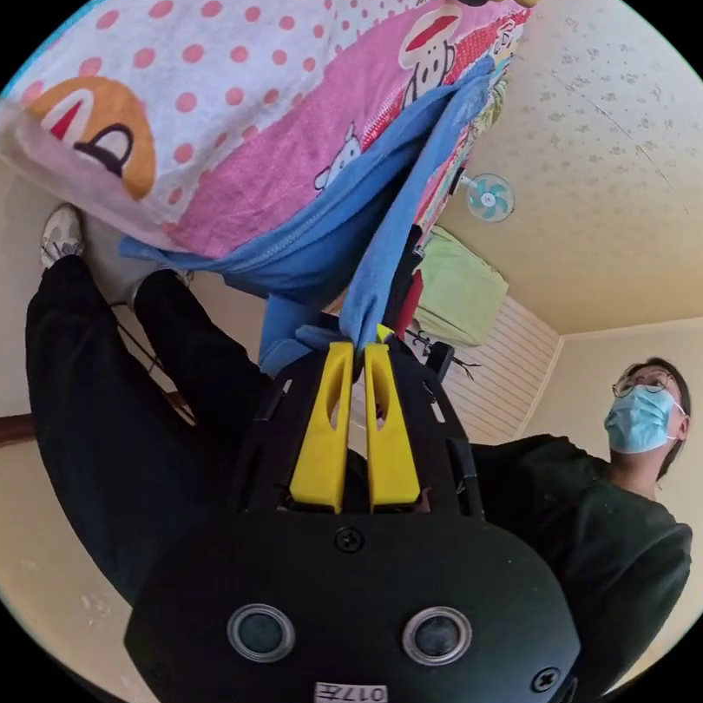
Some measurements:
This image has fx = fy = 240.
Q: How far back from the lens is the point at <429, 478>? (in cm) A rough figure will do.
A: 6 cm.
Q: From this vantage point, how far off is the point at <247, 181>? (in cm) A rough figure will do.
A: Depth: 12 cm.
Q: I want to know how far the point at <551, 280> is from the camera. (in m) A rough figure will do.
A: 1.99 m.
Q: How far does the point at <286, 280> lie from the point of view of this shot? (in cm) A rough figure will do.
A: Its depth is about 25 cm.
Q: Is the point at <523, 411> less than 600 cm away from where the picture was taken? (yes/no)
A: yes
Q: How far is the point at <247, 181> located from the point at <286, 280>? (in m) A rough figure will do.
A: About 0.13 m apart.
